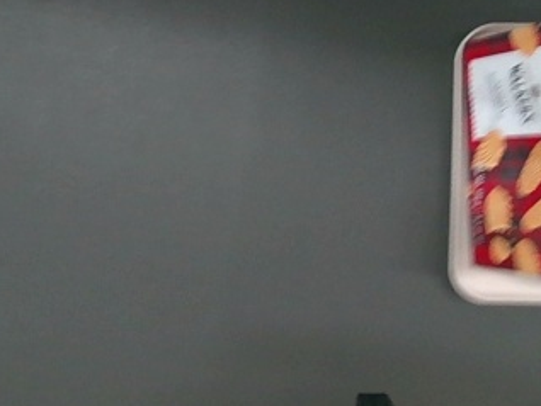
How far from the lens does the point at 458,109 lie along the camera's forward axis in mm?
654

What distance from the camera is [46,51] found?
0.633 m

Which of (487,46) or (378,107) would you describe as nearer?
(487,46)

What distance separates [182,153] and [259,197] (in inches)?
3.42

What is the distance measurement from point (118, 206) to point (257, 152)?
0.485 feet

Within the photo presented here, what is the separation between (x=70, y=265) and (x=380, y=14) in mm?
392

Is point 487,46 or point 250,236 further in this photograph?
point 250,236

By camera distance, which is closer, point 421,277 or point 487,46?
point 487,46

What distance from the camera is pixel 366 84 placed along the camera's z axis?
0.650 m

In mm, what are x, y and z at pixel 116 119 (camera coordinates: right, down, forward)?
(-153, -82, 640)

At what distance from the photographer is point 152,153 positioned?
643mm

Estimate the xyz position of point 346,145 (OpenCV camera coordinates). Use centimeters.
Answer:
(7.2, -5.7, 65.2)

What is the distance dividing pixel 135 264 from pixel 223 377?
0.471ft

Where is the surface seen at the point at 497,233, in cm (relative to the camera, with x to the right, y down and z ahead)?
(20.3, 2.7, 61.5)

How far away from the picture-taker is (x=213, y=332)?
2.149ft

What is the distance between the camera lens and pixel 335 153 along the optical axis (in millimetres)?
652

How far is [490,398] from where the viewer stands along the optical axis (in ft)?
2.199

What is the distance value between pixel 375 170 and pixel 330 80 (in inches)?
3.85

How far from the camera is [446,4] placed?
65.0 centimetres

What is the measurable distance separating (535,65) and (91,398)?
513 mm

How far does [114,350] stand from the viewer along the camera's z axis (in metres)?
0.652
